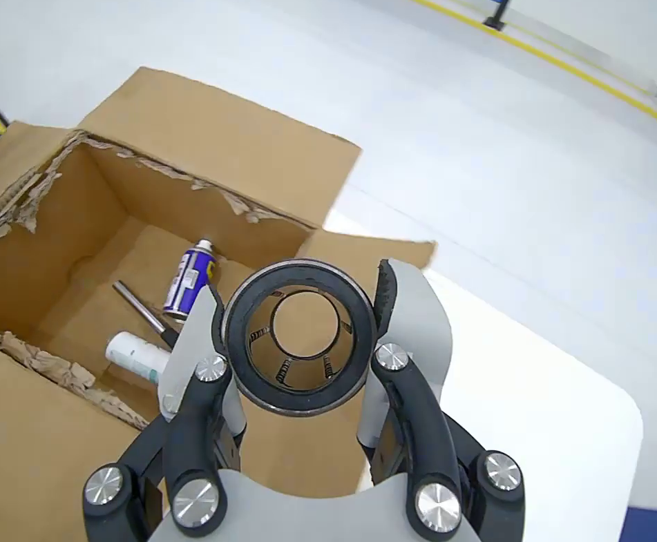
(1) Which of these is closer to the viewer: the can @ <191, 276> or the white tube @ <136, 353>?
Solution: white tube
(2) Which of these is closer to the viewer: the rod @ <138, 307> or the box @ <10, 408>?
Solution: box
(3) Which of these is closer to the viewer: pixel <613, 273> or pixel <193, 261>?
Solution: pixel <193, 261>
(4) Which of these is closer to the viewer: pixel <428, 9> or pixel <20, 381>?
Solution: pixel <20, 381>
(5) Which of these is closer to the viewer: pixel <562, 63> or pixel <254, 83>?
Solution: pixel <254, 83>
